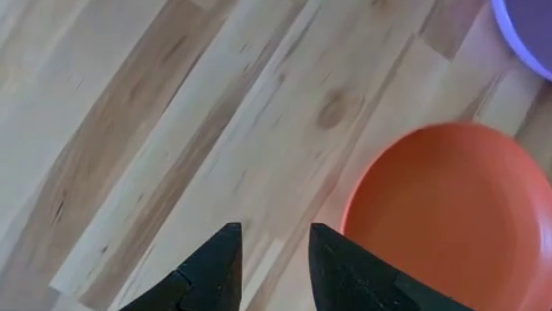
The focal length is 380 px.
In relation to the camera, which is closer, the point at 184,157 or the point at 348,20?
the point at 184,157

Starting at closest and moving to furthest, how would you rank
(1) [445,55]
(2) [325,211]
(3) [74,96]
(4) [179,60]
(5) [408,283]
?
(5) [408,283], (3) [74,96], (4) [179,60], (2) [325,211], (1) [445,55]

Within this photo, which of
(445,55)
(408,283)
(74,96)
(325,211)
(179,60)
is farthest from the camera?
(445,55)

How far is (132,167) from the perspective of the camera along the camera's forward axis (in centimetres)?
26.9

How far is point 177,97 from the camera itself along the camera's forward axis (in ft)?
0.923

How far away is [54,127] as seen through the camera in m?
0.256

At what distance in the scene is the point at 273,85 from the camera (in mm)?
302

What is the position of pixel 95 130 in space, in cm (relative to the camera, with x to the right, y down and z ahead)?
(-12.9, -1.8, 26.3)

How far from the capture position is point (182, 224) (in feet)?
0.905

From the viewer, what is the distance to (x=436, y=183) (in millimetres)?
330

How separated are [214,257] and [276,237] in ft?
0.724

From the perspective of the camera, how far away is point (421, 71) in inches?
13.37

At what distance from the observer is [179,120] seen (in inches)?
11.04

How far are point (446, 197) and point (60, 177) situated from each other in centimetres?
30.6

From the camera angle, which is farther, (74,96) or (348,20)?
(348,20)

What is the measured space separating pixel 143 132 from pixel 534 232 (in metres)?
0.337

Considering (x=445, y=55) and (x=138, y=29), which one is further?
(x=445, y=55)

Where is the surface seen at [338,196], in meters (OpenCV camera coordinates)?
(0.050, 0.033, 0.311)

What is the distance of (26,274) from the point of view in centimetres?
24.4

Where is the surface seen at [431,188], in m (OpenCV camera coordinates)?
(0.130, 0.028, 0.329)

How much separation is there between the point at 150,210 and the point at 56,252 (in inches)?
2.78

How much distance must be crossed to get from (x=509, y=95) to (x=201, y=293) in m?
0.382

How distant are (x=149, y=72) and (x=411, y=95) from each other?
21.6 cm
